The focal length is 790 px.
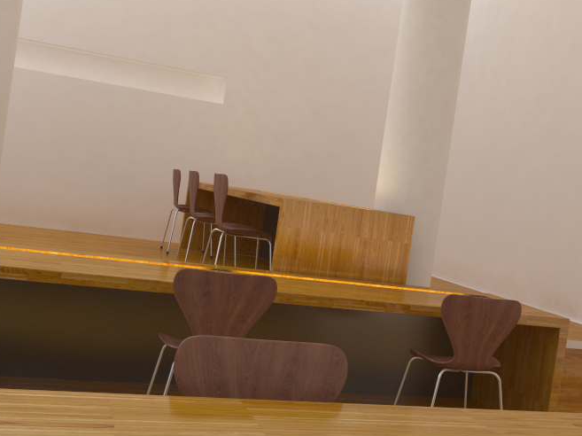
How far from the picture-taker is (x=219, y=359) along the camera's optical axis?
5.62 ft

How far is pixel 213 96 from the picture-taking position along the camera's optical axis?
7.83 m

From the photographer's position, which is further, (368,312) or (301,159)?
(301,159)

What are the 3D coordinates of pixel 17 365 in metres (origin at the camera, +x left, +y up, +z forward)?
(1.25, -0.68, 3.73)

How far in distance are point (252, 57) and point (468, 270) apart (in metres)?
2.92

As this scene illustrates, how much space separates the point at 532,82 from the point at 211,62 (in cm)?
302

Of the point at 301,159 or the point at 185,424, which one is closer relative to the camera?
the point at 185,424

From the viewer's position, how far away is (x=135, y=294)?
3.86 metres

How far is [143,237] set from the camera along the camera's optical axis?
7.53 metres

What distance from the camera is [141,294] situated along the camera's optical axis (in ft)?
12.7

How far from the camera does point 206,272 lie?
291cm

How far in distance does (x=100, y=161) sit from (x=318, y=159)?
2101mm

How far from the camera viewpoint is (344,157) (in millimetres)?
8019

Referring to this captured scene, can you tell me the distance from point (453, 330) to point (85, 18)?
523 cm

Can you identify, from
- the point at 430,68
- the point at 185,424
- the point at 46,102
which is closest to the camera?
the point at 185,424

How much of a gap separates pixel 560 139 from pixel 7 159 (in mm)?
4745

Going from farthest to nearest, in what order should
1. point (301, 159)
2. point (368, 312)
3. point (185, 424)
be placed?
point (301, 159) > point (368, 312) > point (185, 424)

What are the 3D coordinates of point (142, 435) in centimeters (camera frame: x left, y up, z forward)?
(24, -35, 130)

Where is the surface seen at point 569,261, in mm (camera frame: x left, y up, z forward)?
(-2077, -329, 5731)

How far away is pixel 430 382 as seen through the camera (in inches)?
171

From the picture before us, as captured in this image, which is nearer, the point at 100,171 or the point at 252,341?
the point at 252,341

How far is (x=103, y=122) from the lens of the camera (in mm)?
7351

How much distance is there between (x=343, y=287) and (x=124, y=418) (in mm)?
2435
